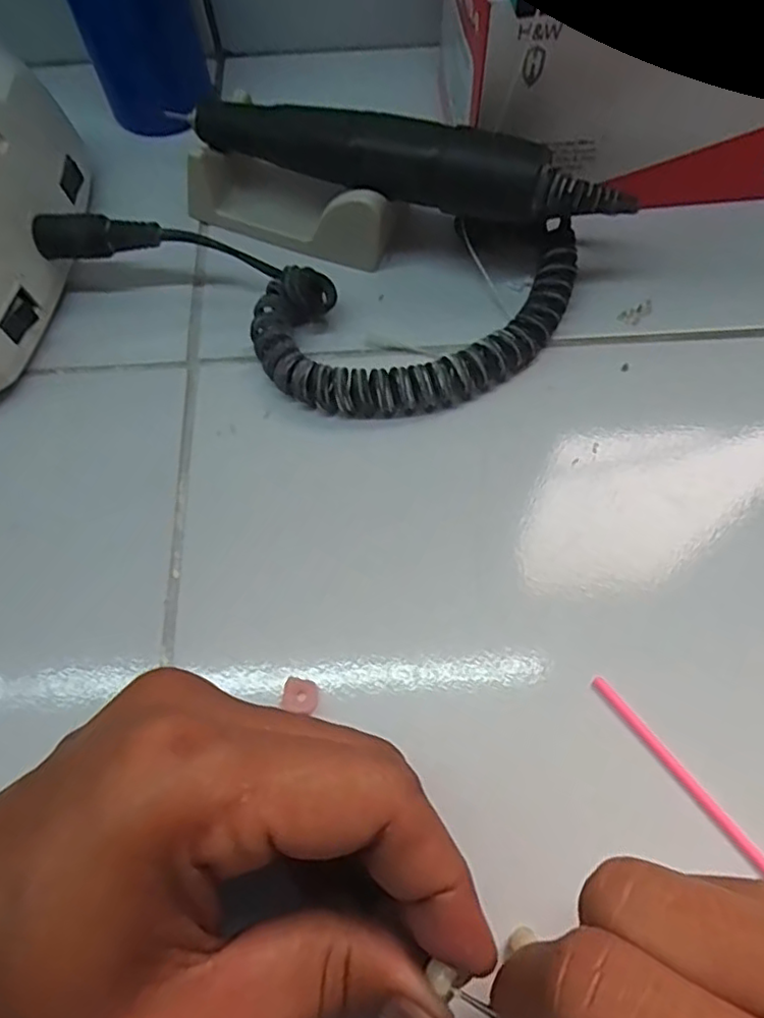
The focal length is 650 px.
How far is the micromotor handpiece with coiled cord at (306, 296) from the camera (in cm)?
25.0
